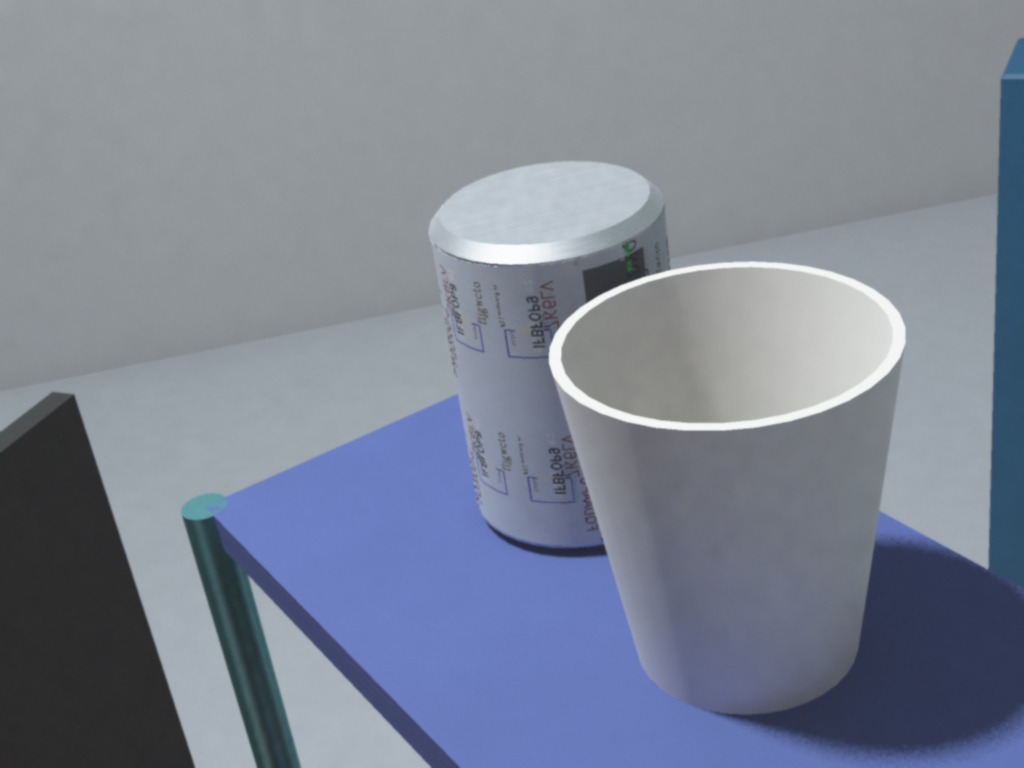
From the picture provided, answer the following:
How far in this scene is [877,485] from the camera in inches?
14.90

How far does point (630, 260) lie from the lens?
435 millimetres

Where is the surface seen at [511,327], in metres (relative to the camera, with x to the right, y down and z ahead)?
(0.000, -0.017, 0.439)

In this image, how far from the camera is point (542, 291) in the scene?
0.430 metres

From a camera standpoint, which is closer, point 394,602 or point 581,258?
point 581,258

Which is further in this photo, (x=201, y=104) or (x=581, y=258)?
(x=201, y=104)

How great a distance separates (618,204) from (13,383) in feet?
12.910

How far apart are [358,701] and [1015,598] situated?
2.421 meters

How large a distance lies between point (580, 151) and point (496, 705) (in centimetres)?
373.3

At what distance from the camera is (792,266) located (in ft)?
1.355

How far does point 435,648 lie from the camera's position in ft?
1.463

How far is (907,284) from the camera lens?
3925mm

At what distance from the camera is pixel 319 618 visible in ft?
1.532

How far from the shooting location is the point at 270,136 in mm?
3907

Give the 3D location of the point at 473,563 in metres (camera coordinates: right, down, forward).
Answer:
(-0.013, 0.059, 0.482)

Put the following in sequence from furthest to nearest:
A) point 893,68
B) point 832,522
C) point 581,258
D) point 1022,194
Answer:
point 893,68 → point 1022,194 → point 581,258 → point 832,522

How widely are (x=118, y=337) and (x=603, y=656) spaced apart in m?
3.842

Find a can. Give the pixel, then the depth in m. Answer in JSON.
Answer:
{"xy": [512, 315], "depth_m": 0.436}
